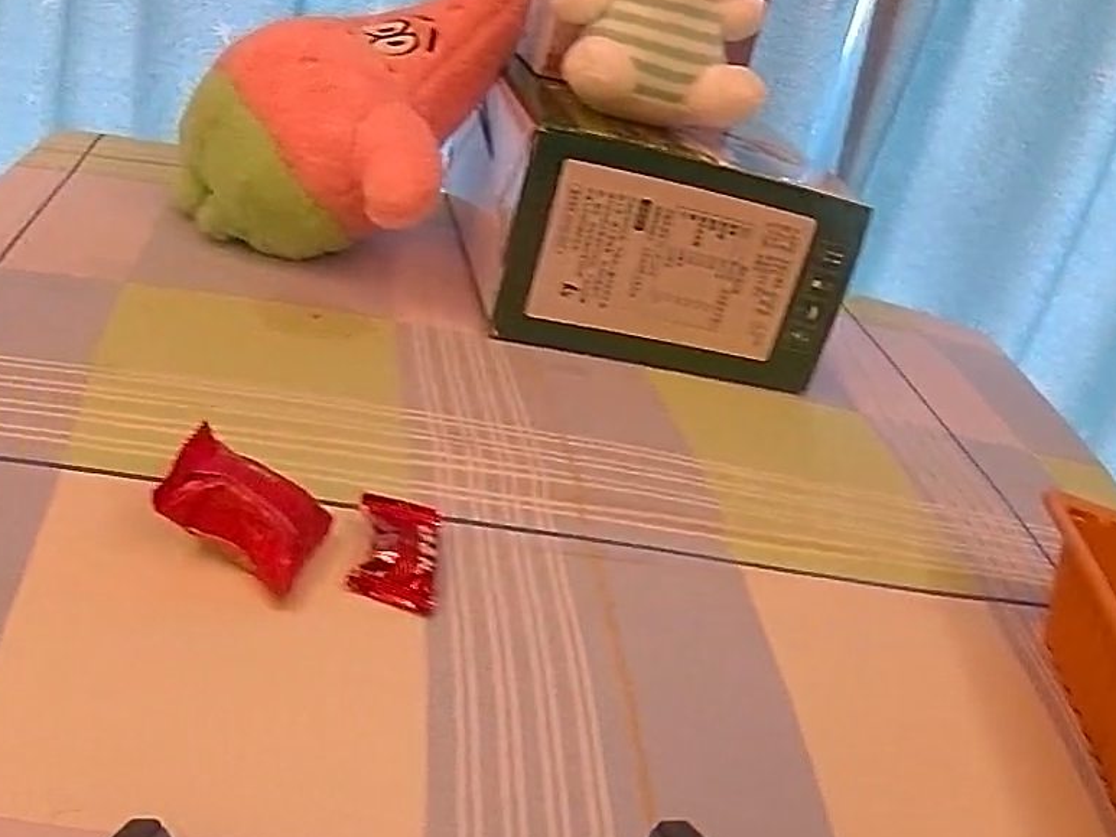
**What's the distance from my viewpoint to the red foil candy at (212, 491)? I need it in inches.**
roughly 15.1 inches

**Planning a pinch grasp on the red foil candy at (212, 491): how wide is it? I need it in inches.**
roughly 1.3 inches

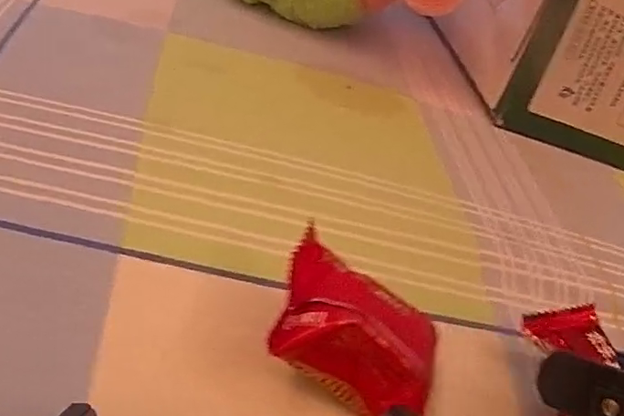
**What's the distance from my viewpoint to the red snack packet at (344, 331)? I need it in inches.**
roughly 7.4 inches

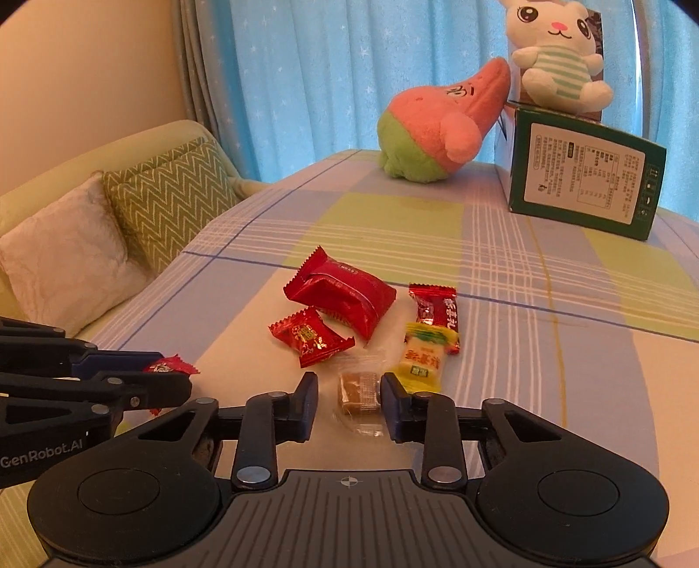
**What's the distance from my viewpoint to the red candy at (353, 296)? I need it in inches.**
roughly 7.8 inches

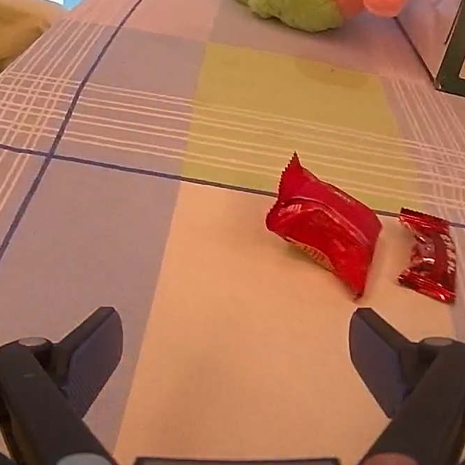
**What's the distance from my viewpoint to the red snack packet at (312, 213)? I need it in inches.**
roughly 9.6 inches

